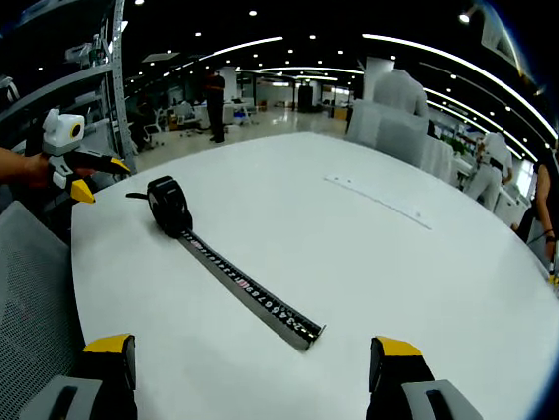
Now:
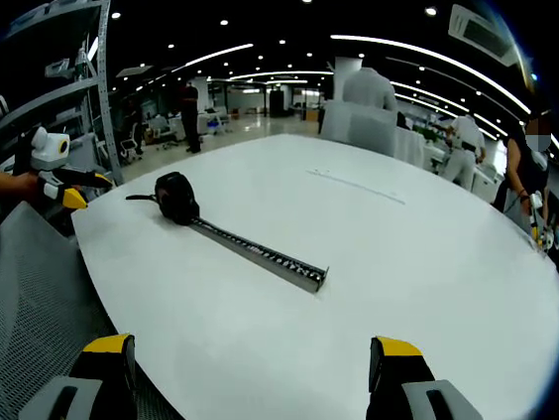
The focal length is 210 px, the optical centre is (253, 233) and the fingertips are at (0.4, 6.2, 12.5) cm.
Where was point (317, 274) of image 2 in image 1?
[310, 331]
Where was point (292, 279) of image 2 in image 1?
[281, 330]
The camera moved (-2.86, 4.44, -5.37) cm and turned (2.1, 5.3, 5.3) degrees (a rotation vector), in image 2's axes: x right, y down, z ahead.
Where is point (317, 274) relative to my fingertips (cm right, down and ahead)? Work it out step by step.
Same point in image 1: (310, 331)
Lens distortion: too large to triangulate
Depth by eye ≈ 23.6 cm
Right of the camera ≈ 7.5 cm
Down from the camera ≈ 4.8 cm
From the fingertips = (right, down, depth) - fingertips = (7.5, 4.8, 23.6) - (0.4, 6.2, 12.5) = (7.1, -1.4, 11.1) cm
Between the fingers? no
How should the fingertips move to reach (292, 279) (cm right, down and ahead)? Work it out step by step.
Same point in image 1: (281, 330)
Lens distortion: too large to triangulate
Depth by eye ≈ 24.0 cm
Right of the camera ≈ 4.6 cm
Down from the camera ≈ 5.4 cm
From the fingertips = (right, down, depth) - fingertips = (4.6, 5.4, 24.0) - (0.4, 6.2, 12.5) = (4.2, -0.8, 11.5) cm
Between the fingers? no
